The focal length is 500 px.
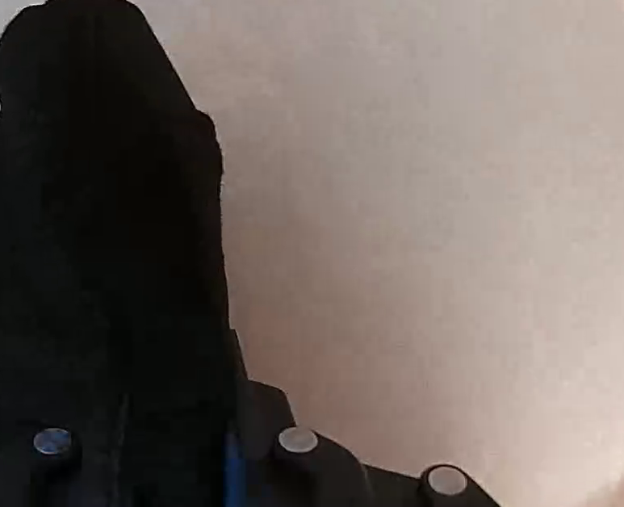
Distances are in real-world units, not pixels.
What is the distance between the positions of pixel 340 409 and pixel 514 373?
7.7 cm

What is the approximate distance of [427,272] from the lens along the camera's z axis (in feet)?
0.67

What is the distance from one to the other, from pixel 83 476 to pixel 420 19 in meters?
0.23

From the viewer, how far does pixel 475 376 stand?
0.648ft

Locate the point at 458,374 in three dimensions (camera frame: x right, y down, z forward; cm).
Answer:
(6.3, 4.9, 19.8)

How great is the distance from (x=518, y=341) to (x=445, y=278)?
0.04m

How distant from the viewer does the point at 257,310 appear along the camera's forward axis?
0.20 meters

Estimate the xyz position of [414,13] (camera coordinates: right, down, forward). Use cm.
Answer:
(5.6, -11.2, 21.8)

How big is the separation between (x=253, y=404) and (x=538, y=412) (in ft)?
0.52

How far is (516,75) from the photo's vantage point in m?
0.21

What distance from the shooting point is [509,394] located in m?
0.20

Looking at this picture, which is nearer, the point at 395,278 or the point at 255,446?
the point at 255,446

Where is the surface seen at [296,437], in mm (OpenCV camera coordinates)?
(-1, 32, 84)

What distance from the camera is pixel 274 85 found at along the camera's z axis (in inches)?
8.45

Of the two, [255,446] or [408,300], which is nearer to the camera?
[255,446]

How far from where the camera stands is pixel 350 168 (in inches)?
8.25

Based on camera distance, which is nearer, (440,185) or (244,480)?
(244,480)

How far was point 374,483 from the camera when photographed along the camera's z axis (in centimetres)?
8.0

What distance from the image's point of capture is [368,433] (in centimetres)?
19.5

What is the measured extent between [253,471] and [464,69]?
19.9 cm
